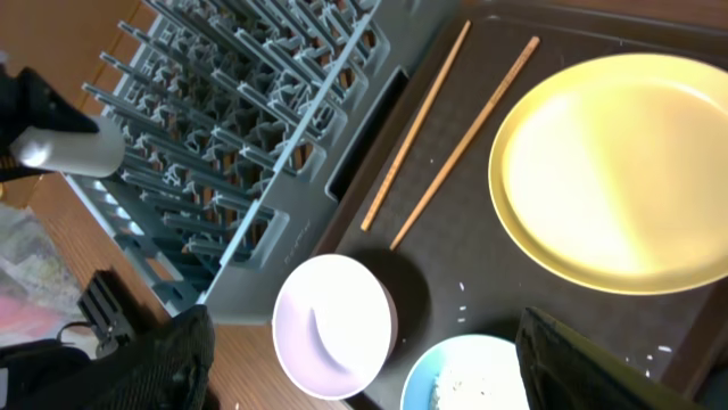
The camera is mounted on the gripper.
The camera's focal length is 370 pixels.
Query: What is the depth value of the point at <197, 99>?
Result: around 53.4 cm
Query: Depth ordering question: the point at <671, 91> in front of the point at <100, 167> relative to the camera? Reply YES or NO.
Result: YES
Query: From this vantage point, how far off is the point at <24, 150>?
Result: around 34.2 cm
Query: camera to the point at <29, 349> distance pls
Result: around 34.7 cm
Query: how far away is the point at <324, 288> from the camera in this shot
Result: around 35.0 cm
Query: What depth would a depth sensor at the camera report for the point at <286, 236>?
Result: around 36.2 cm
